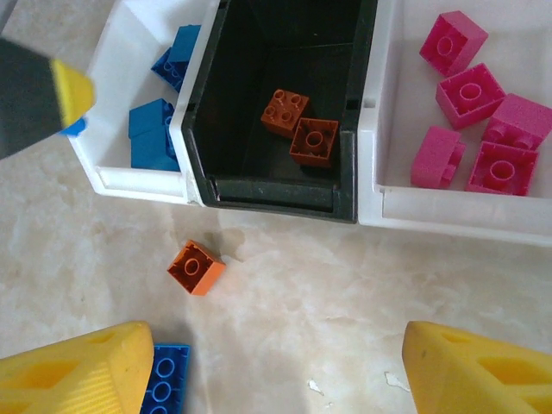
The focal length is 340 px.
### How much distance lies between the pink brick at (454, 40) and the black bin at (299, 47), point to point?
Around 135 mm

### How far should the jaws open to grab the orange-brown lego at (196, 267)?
Around 37 mm

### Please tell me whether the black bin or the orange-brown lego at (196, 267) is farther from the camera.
The black bin

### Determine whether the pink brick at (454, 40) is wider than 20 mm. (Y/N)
Y

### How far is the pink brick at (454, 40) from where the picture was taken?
Around 235 mm

